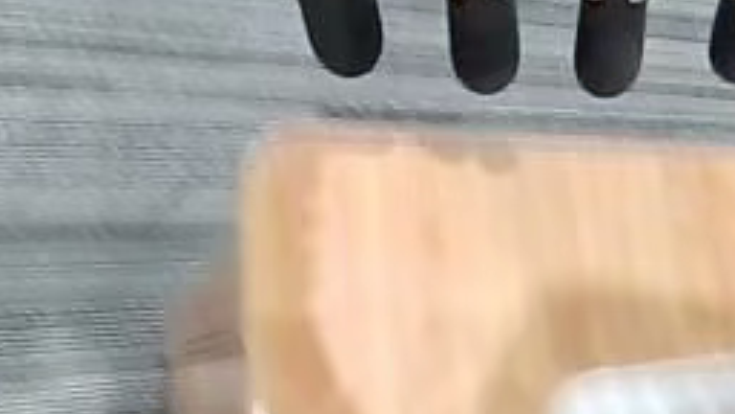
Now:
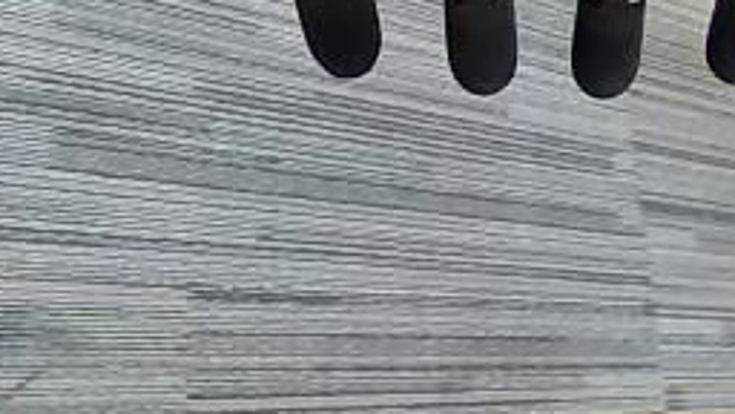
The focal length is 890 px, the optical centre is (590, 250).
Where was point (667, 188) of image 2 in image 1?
out of view
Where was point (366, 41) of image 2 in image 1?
on the gripper
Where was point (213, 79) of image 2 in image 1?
out of view
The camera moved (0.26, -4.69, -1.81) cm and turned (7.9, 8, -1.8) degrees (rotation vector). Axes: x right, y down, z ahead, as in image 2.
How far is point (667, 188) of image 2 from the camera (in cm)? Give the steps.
In image 1: out of view, so can't triangulate
Depth by eye ≈ 100.4 cm
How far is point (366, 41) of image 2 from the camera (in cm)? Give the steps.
In image 1: it moves with the camera, so can't triangulate
Depth by eye ≈ 17.3 cm
